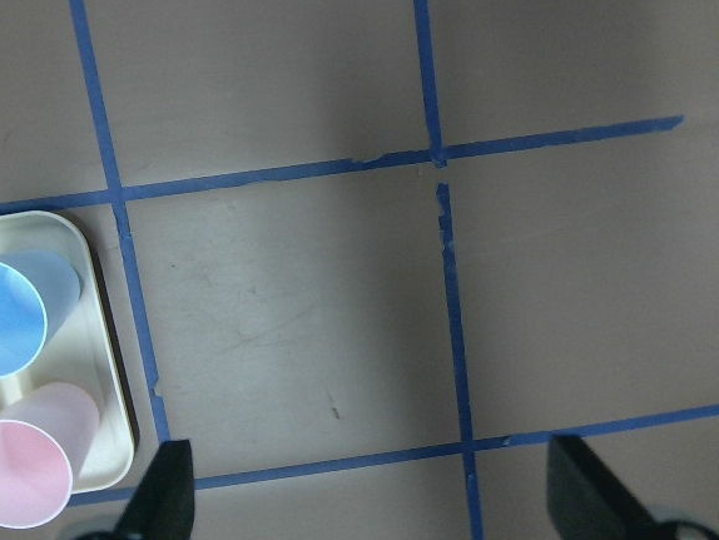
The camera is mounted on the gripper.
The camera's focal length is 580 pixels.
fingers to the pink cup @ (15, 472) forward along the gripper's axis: 0.21 metres.
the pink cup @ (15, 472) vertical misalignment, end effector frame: Down 0.12 metres.
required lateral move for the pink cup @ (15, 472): Left.
